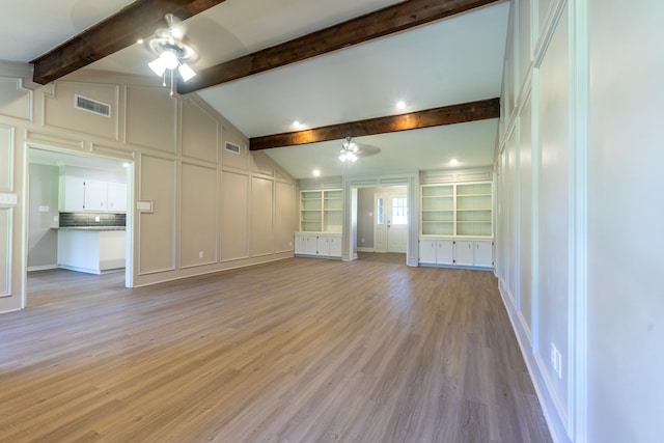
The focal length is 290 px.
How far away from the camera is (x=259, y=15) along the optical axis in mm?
3547

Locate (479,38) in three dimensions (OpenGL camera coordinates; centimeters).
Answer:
(196, 242, -382)

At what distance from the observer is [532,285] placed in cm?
216

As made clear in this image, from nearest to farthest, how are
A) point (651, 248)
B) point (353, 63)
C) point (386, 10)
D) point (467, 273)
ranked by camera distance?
1. point (651, 248)
2. point (386, 10)
3. point (353, 63)
4. point (467, 273)

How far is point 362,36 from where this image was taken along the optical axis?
351 cm

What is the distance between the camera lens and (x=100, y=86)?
453 cm

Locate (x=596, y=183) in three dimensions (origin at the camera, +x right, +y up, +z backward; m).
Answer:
(1.02, 0.15, -1.12)

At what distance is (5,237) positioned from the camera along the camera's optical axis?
12.0 feet

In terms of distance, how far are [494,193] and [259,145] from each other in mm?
5860

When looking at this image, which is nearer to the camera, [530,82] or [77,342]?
[530,82]

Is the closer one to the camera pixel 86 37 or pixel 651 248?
pixel 651 248

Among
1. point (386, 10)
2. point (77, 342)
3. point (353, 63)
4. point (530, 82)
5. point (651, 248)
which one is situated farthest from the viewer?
point (353, 63)

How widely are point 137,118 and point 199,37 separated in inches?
78.4

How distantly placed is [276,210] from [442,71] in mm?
5589

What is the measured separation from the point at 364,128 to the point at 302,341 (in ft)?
15.1

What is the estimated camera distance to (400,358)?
2.48m

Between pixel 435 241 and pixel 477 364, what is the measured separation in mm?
5342

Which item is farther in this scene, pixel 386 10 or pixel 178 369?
pixel 386 10

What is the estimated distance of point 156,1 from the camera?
110 inches

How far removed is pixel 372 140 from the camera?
660 cm

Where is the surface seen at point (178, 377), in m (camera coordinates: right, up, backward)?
(-1.16, -1.18, -2.19)

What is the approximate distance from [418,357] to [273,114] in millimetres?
5494

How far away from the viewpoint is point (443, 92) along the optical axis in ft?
16.3
